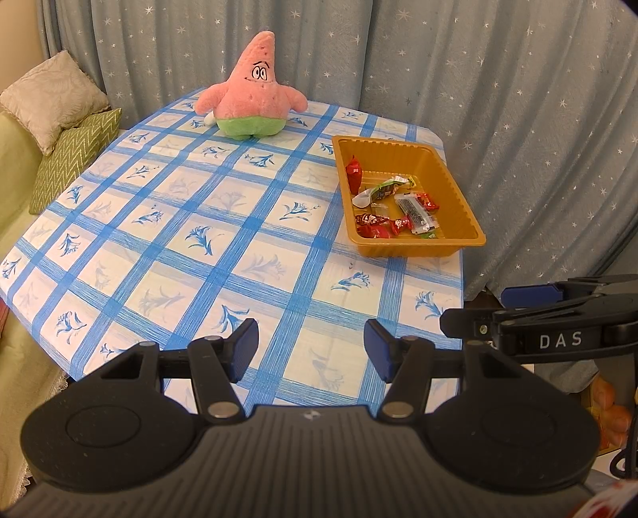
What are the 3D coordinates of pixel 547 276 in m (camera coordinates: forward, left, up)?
(1.018, -1.056, -0.109)

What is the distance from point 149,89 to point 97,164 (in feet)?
2.068

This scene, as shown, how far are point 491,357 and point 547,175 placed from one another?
101.7 cm

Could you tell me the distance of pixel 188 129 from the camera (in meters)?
0.656

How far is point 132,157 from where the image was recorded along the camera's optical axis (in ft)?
1.875

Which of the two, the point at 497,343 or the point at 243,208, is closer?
the point at 497,343

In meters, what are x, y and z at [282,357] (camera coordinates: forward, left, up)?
(0.330, 0.034, -0.122)

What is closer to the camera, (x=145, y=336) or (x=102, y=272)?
(x=145, y=336)

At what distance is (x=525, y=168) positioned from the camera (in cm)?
79.0

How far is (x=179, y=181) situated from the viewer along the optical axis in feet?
1.725

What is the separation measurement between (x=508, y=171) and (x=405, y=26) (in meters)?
0.591

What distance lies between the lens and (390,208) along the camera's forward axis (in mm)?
512

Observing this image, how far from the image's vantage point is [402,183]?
1.725 ft

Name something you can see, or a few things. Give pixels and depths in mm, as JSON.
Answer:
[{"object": "grey-blue curtain", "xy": [499, 100], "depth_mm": 697}, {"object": "tabletop", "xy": [239, 255], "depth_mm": 424}, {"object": "pink star-shaped plush toy", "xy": [251, 92], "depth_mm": 538}, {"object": "tray", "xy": [411, 247], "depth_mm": 414}]

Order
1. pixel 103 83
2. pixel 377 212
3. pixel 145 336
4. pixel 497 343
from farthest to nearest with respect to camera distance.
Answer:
pixel 103 83 → pixel 377 212 → pixel 145 336 → pixel 497 343

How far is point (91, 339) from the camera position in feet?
1.006

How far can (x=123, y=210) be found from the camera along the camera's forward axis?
46.4 cm

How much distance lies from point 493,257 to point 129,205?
4.026ft
